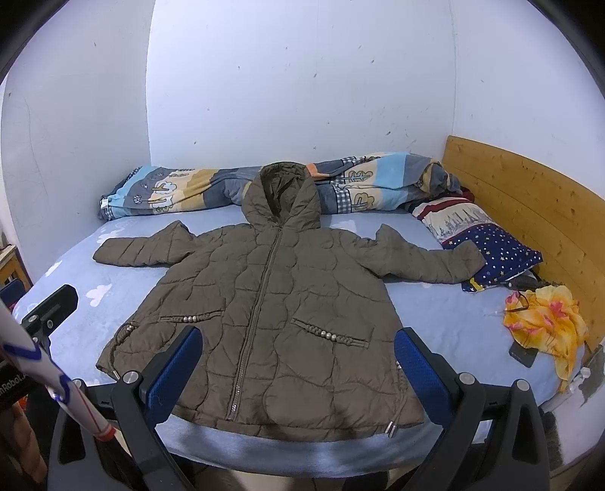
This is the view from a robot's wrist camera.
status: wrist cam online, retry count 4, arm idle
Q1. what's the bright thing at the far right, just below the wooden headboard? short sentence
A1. It's a crumpled yellow cloth with a pinkish pattern.

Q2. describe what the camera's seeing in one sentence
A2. A brownish-olive quilted hooded coat is spread out on a bed with a light blue sheet, with a folded patterned quilt along the back, a pillow and a yellow cloth on the right, and two gripper jaws in the foreground.

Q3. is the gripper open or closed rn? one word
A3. Open

Q4. Camera distance of the spot at <223, 360>?
A4. I'd estimate 0.321 m.

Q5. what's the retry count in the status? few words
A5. 4 retries

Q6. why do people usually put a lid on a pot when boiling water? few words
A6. To trap heat so it boils faster

